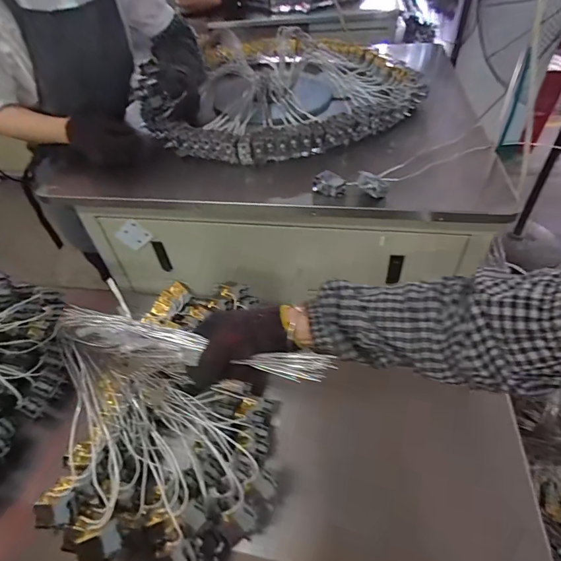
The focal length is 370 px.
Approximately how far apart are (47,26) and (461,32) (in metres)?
1.60

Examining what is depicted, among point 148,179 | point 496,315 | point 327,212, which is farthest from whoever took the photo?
point 148,179

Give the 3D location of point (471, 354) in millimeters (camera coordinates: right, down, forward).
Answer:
(163, 63, 315)

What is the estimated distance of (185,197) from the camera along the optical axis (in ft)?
2.28

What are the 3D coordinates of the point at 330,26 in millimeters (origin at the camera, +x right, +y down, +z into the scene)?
(214, -1092, 1585)

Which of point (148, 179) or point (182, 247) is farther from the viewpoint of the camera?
point (182, 247)

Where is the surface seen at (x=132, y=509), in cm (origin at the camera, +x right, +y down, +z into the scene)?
(-21.6, 33.6, 54.1)

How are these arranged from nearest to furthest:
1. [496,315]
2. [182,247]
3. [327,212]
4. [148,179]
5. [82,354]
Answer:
[496,315], [82,354], [327,212], [148,179], [182,247]

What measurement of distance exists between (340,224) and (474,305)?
0.40 metres

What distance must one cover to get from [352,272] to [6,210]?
1.84 metres

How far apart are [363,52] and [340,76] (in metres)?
0.20

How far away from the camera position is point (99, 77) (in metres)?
0.81

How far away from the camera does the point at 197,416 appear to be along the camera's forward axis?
1.879 ft

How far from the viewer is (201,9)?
166.7cm

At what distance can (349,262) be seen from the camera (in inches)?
29.46

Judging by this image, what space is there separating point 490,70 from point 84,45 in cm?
154.5

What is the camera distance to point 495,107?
64.46 inches

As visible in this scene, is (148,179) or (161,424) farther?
(148,179)

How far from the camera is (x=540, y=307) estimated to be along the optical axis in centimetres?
27.3

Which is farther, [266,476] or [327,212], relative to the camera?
[327,212]

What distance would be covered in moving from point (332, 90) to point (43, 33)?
63.2 cm

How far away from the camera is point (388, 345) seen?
0.37m

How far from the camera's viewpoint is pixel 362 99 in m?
0.92
